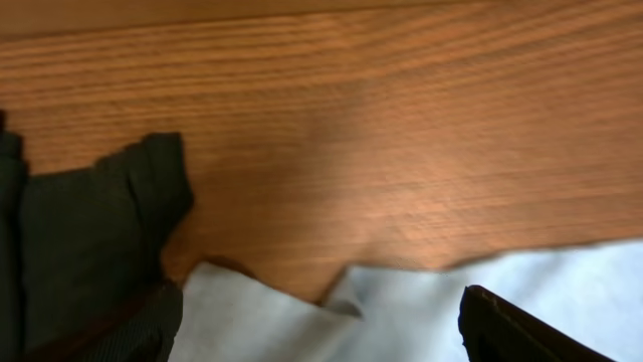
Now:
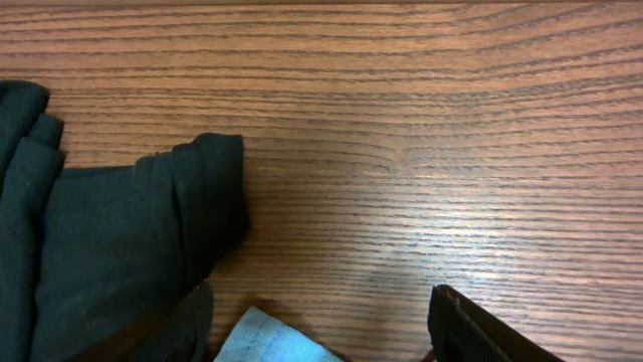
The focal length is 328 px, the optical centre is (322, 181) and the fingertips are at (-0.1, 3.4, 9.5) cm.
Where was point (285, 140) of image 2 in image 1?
[215, 132]
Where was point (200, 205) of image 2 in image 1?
[151, 190]
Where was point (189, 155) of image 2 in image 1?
[138, 152]
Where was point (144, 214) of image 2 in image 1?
[106, 203]
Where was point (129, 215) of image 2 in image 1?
[93, 206]
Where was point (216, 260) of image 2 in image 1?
[169, 230]
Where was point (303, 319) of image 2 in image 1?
[252, 266]
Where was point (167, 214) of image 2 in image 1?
[125, 198]
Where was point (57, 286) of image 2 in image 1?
[39, 270]
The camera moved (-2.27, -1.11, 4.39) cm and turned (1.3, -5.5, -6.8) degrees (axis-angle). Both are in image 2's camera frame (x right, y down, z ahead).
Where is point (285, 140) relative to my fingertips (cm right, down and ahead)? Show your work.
Same point in image 1: (215, 132)
Lens distortion: small
Corrected for the turn = (215, 132) rotated by (-1.3, 5.5, 6.8) degrees = (255, 131)
Parallax in x = 255 − 285 = -30 px
Pixels from centre = 255 − 322 = -67 px
Depth = (focal length × move right − pixels from centre × move ahead) ÷ parallax = (328 × (-2.27) − (-67) × 4.39) ÷ (-30) = (-744.56 − (-294.13)) ÷ (-30) = -450.43 ÷ (-30) = 15.0 cm
Right of the camera = (x − centre x) × depth ÷ focal length = (285 − 322) × 15.0 ÷ 328 = -1.7 cm
Down from the camera = (y − centre y) × depth ÷ focal length = (140 − 181) × 15.0 ÷ 328 = -1.9 cm
Offset = (right, down, depth) − fingertips = (-1.7, -1.9, 15.0) − (-0.1, 3.4, 9.5) = (-1.6, -5.3, 5.5) cm
Between the fingers? no
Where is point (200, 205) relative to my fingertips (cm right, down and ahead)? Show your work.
Same point in image 1: (151, 190)
Lens distortion: small
Corrected for the turn = (151, 190) rotated by (-1.3, 5.5, 6.8) degrees = (189, 179)
Parallax in y = 179 − 205 = -26 px
Pixels from centre = 179 − 181 = -2 px
Depth = (focal length × move down − pixels from centre × move ahead) ÷ parallax = (328 × (-1.11) − (-2) × 4.39) ÷ (-26) = (-364.08 − (-8.78)) ÷ (-26) = -355.3 ÷ (-26) = 13.7 cm
Right of the camera = (x − centre x) × depth ÷ focal length = (200 − 322) × 13.7 ÷ 328 = -5.1 cm
Down from the camera = (y − centre y) × depth ÷ focal length = (205 − 181) × 13.7 ÷ 328 = 1.0 cm
Offset = (right, down, depth) − fingertips = (-5.1, 1.0, 13.7) − (-0.1, 3.4, 9.5) = (-5.0, -2.4, 4.2) cm
Between the fingers? no
